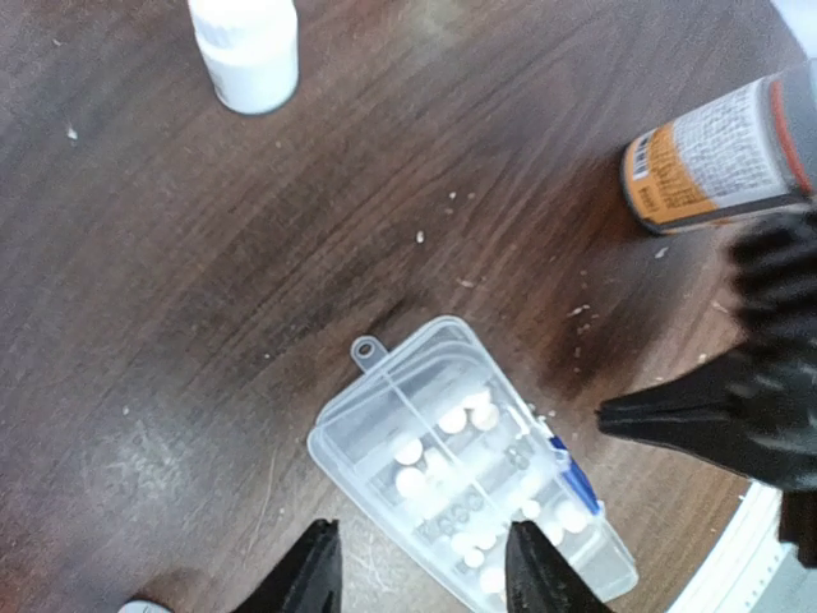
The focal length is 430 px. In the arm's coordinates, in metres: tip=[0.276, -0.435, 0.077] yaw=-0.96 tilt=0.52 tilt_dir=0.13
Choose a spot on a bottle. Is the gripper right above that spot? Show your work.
Bottle: pixel (733, 160)
Going straight down, the gripper lands at: (382, 465)
Error right in the image ≈ 0.112 m
Error up in the image ≈ 0.112 m
Image right, in the arm's axes = (cos(yaw), sin(yaw)) = (cos(-0.96), sin(-0.96)) = (0.574, -0.819)
Image up, in the arm's axes = (-sin(yaw), cos(yaw)) = (0.819, 0.574)
Move = error right × image right + error up × image up = 0.112 × (0.574, -0.819) + 0.112 × (0.819, 0.574) = (0.156, -0.027) m
New position = tip + move = (0.276, -0.435) + (0.156, -0.027) = (0.432, -0.462) m
Distance to move = √(0.156² + (-0.027)²) = 0.158 m
Lined up (within 0.02 m)? 0.158 ≥ 0.02, so no
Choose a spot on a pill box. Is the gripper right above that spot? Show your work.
Pill box: pixel (429, 441)
Going straight down, the gripper lands at: (382, 465)
Error right in the image ≈ 0.018 m
Error up in the image ≈ 0.010 m
Image right, in the arm's axes = (cos(yaw), sin(yaw)) = (cos(-0.96), sin(-0.96)) = (0.574, -0.819)
Image up, in the arm's axes = (-sin(yaw), cos(yaw)) = (0.819, 0.574)
Move = error right × image right + error up × image up = 0.018 × (0.574, -0.819) + 0.010 × (0.819, 0.574) = (0.019, -0.009) m
New position = tip + move = (0.276, -0.435) + (0.019, -0.009) = (0.295, -0.444) m
Distance to move = √(0.019² + (-0.009)²) = 0.021 m
Lined up (within 0.02 m)? 0.021 ≥ 0.02, so no
